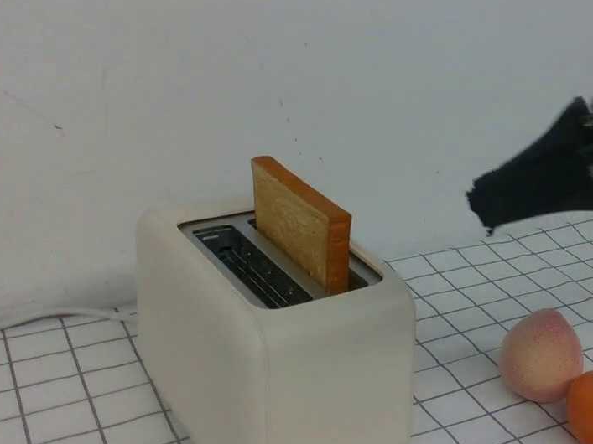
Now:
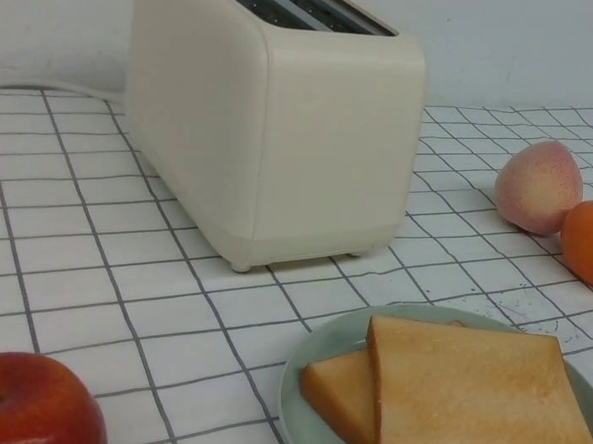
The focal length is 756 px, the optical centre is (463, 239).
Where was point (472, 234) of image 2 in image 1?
[481, 413]
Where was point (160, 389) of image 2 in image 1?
out of view
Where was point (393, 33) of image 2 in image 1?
[379, 274]
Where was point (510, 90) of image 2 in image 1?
hidden
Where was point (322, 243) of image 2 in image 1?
out of view
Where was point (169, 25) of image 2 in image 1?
[171, 290]
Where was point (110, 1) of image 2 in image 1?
[117, 226]
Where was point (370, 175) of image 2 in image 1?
[372, 412]
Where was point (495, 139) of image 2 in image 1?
[496, 281]
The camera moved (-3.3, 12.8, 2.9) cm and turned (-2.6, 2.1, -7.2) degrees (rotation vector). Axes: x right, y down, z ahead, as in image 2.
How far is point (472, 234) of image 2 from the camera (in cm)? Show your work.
In image 1: (481, 413)
Lens distortion: small
With the camera's turn undone = (481, 413) rotated by (2.6, -2.1, 7.2) degrees = (434, 377)
Disparity in y = 377 - 234 = 143 px
Pixels from centre = 377 - 239 = 138 px
Depth = (focal length * move down - pixels from centre * move ahead) / disparity = (756 * 12.8 - 138 * 2.9) / 143 = (9676.8 - 400.2) / 143 = 9276.6 / 143 = 64.9 cm
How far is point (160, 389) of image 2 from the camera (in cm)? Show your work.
In image 1: out of view, so can't triangulate
Estimated depth ~ 39.0 cm
